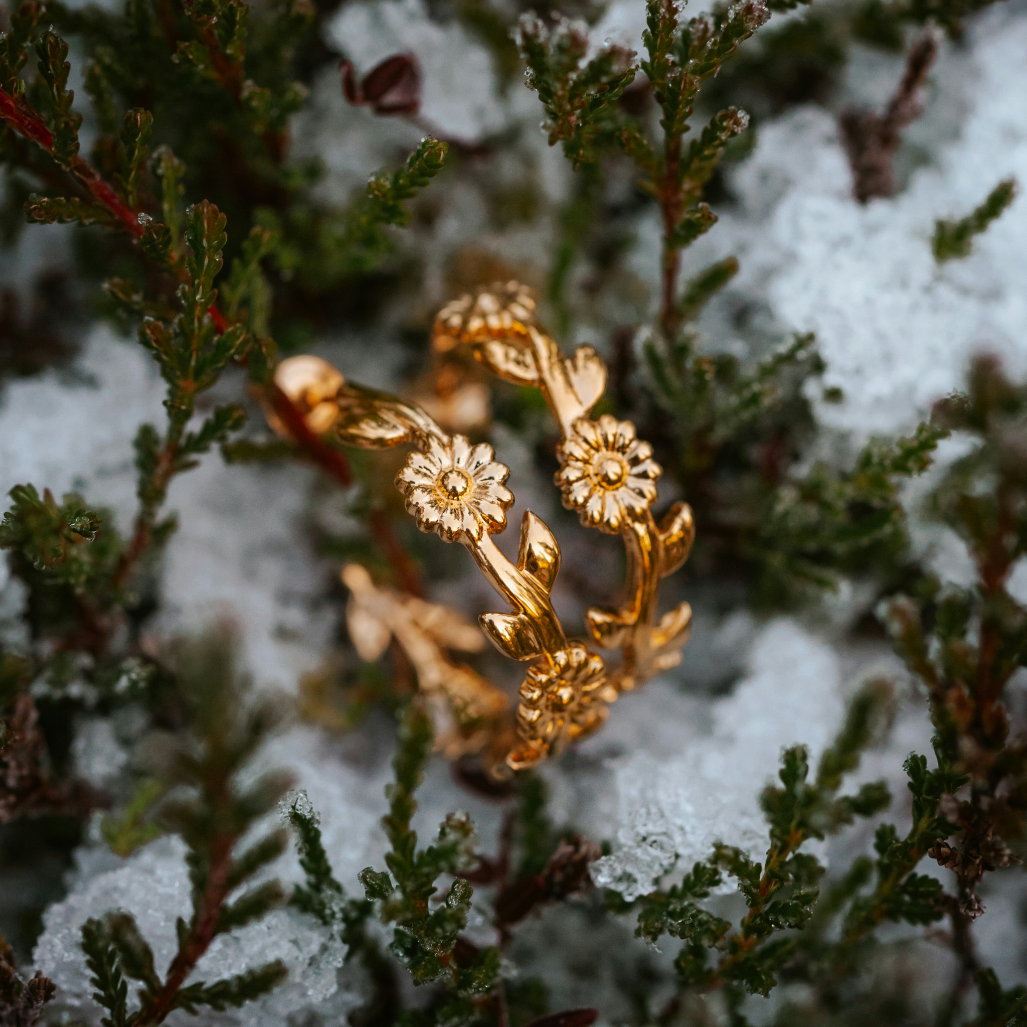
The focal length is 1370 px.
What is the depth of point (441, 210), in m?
0.090
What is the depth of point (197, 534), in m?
0.085
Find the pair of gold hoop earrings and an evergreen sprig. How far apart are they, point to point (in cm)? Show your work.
Pair of gold hoop earrings: pixel (482, 508), depth ≈ 6.9 cm
Evergreen sprig: pixel (781, 869), depth ≈ 6.7 cm
Difference across the image ≈ 2.3 cm
Depth difference = 6.9 − 6.7 = 0.2 cm
Distance = √(difference across the image² + depth difference²) = √(2.3² + 0.2²) = 2.3 cm
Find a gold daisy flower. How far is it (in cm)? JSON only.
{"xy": [561, 703], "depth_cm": 7.1}
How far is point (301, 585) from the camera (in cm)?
8.8
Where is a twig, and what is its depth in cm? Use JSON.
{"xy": [885, 125], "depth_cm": 8.3}
